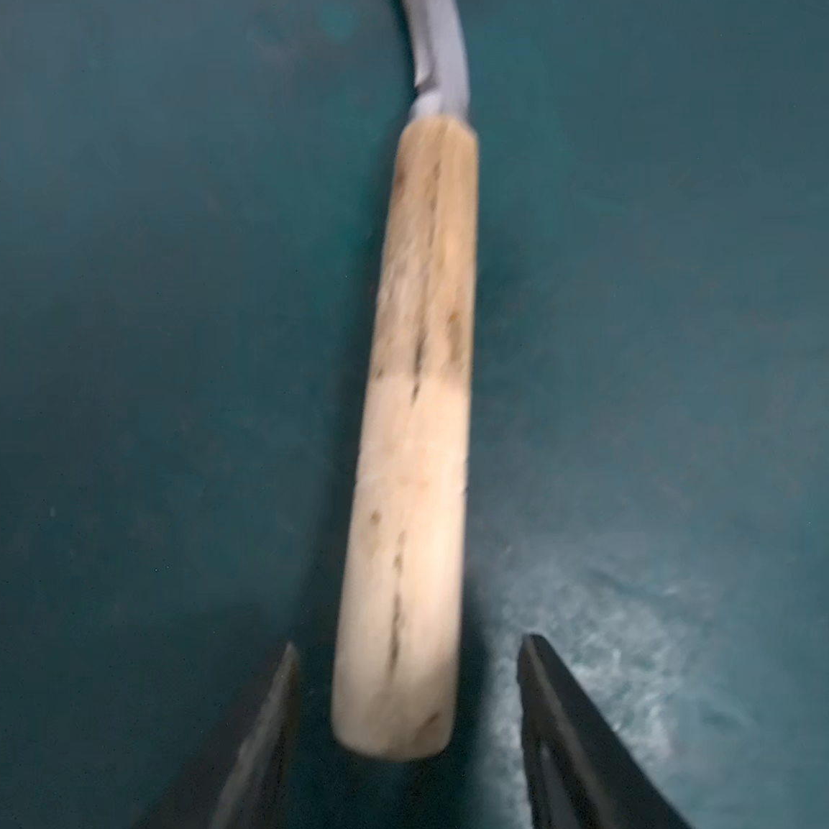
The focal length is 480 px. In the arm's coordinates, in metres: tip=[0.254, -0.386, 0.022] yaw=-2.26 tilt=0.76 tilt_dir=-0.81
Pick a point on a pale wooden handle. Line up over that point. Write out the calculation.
Pale wooden handle: pixel (402, 575)
Where the gripper would land: (409, 674)
Offset right in the picture ~ -0.002 m
Offset up in the picture ~ 0.019 m
Picture right, in the arm's axes = (cos(yaw), sin(yaw)) = (cos(-2.26), sin(-2.26)) = (-0.636, -0.772)
Picture up, in the arm's axes = (-sin(yaw), cos(yaw)) = (0.772, -0.636)
Move = offset right * picture right + offset up * picture up = -0.002 * (-0.636, -0.772) + 0.019 * (0.772, -0.636) = (0.016, -0.011) m
New position = tip + move = (0.254, -0.386) + (0.016, -0.011) = (0.270, -0.397) m
Length of the move = sqrt(0.016**2 + (-0.011)**2) = 0.019 m
Already lined up (within 0.02 m)? 0.019 < 0.02, so yes
